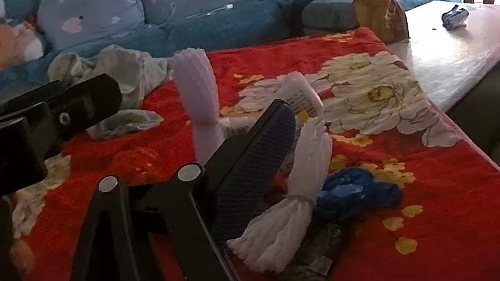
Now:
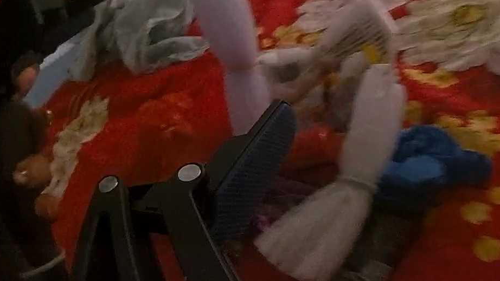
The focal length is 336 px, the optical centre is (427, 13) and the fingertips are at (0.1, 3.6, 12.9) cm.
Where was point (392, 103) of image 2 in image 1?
[324, 145]
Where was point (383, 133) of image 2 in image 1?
[318, 164]
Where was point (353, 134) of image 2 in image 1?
[296, 164]
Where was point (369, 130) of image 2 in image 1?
[308, 161]
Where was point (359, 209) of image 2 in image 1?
[304, 217]
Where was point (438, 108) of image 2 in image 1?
[359, 158]
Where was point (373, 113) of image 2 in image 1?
[310, 150]
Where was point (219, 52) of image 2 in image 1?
[190, 110]
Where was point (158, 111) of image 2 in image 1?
[132, 158]
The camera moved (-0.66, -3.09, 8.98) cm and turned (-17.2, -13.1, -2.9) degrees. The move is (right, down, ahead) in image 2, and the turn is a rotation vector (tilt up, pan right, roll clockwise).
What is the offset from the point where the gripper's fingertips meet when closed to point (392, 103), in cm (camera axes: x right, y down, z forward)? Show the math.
Match in image 1: (324, 145)
Lens distortion: too large to triangulate
Estimated depth ≈ 20.1 cm
Right of the camera ≈ -2.1 cm
Down from the camera ≈ 5.6 cm
From the fingertips = (right, down, depth) - fingertips = (-2.1, 5.6, 20.1) - (0.1, 3.6, 12.9) = (-2.2, 2.0, 7.2) cm
Between the fingers? no
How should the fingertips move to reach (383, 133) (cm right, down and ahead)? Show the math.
Match in image 1: (318, 164)
Lens distortion: too large to triangulate
Estimated depth ≈ 18.9 cm
Right of the camera ≈ -2.6 cm
Down from the camera ≈ 7.1 cm
From the fingertips = (right, down, depth) - fingertips = (-2.6, 7.1, 18.9) - (0.1, 3.6, 12.9) = (-2.7, 3.5, 6.0) cm
Between the fingers? no
